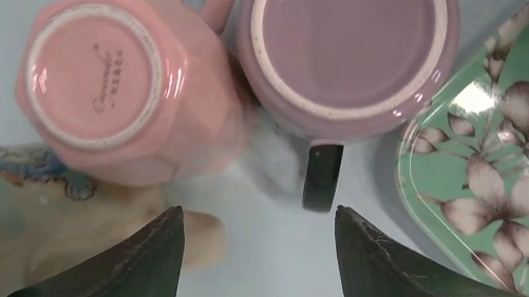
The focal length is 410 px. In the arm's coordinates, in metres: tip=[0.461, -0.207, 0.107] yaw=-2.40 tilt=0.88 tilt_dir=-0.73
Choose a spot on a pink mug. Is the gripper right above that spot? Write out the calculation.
Pink mug: at (128, 87)
Where the gripper would land: (280, 198)
Error right in the image ≈ -0.040 m
Error up in the image ≈ 0.045 m
Image right, in the arm's axes = (cos(yaw), sin(yaw)) = (cos(-2.40), sin(-2.40)) = (-0.737, -0.675)
Image up, in the arm's axes = (-sin(yaw), cos(yaw)) = (0.675, -0.737)
Move = error right × image right + error up × image up = -0.040 × (-0.737, -0.675) + 0.045 × (0.675, -0.737) = (0.060, -0.006) m
New position = tip + move = (0.461, -0.207) + (0.060, -0.006) = (0.521, -0.213) m
Length of the move = √(0.060² + (-0.006)²) = 0.060 m
Lined up (within 0.02 m)? 0.060 ≥ 0.02, so no
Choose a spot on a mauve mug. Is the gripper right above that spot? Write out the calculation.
Mauve mug: at (348, 24)
Where the gripper would land: (280, 198)
Error right in the image ≈ 0.032 m
Error up in the image ≈ 0.071 m
Image right, in the arm's axes = (cos(yaw), sin(yaw)) = (cos(-2.40), sin(-2.40)) = (-0.737, -0.675)
Image up, in the arm's axes = (-sin(yaw), cos(yaw)) = (0.675, -0.737)
Move = error right × image right + error up × image up = 0.032 × (-0.737, -0.675) + 0.071 × (0.675, -0.737) = (0.024, -0.074) m
New position = tip + move = (0.461, -0.207) + (0.024, -0.074) = (0.485, -0.281) m
Length of the move = √(0.024² + (-0.074)²) = 0.078 m
Lined up (within 0.02 m)? 0.078 ≥ 0.02, so no
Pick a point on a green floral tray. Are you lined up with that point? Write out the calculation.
Green floral tray: at (498, 160)
Where the gripper would land: (280, 198)
Error right in the image ≈ 0.119 m
Error up in the image ≈ 0.021 m
Image right, in the arm's axes = (cos(yaw), sin(yaw)) = (cos(-2.40), sin(-2.40)) = (-0.737, -0.675)
Image up, in the arm's axes = (-sin(yaw), cos(yaw)) = (0.675, -0.737)
Move = error right × image right + error up × image up = 0.119 × (-0.737, -0.675) + 0.021 × (0.675, -0.737) = (-0.074, -0.096) m
New position = tip + move = (0.461, -0.207) + (-0.074, -0.096) = (0.387, -0.303) m
Length of the move = √((-0.074)² + (-0.096)²) = 0.121 m
Lined up (within 0.02 m)? 0.121 ≥ 0.02, so no
